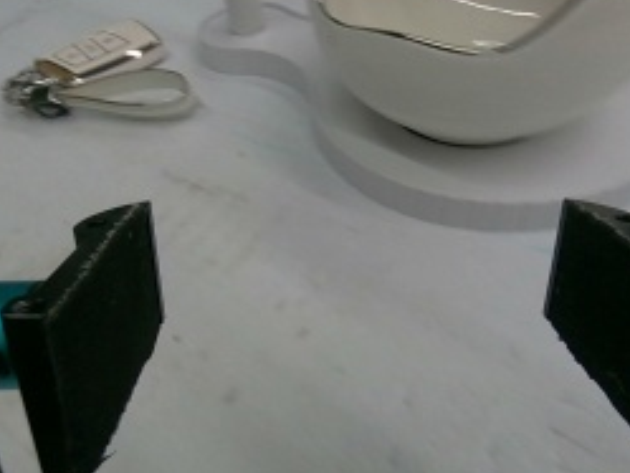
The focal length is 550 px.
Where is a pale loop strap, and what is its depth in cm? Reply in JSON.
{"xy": [122, 94], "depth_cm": 29.8}
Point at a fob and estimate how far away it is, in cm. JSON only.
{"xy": [122, 46], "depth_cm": 30.7}
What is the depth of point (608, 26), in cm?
15.9
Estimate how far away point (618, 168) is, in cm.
20.7
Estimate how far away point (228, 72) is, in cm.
30.3
